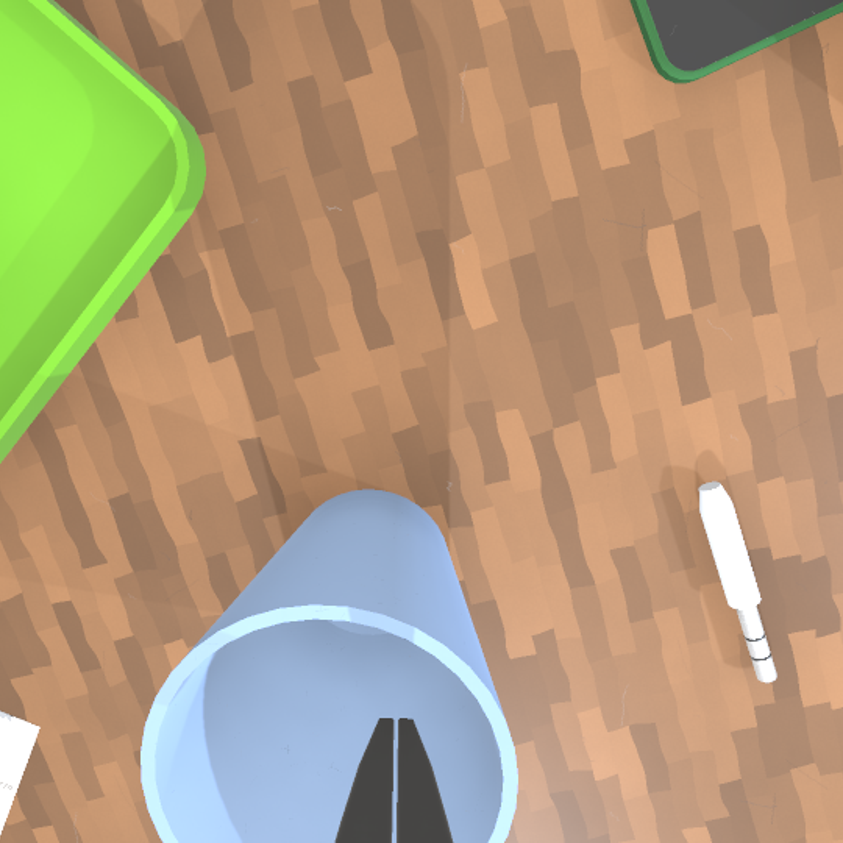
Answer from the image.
Prompt: With 200 mm more along my pointing direction, would I still be short of the plug?
Response: no

Prompt: Next target the tray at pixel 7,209: what gripper-frame move gets the fingertips there?
Response: The move is 123 mm to the left, 107 mm up and 118 mm forward.

Prompt: Given the wrist camera frame, should the end effector be moved up or down to point directly at pixel 603,490?
Response: Looks like up.

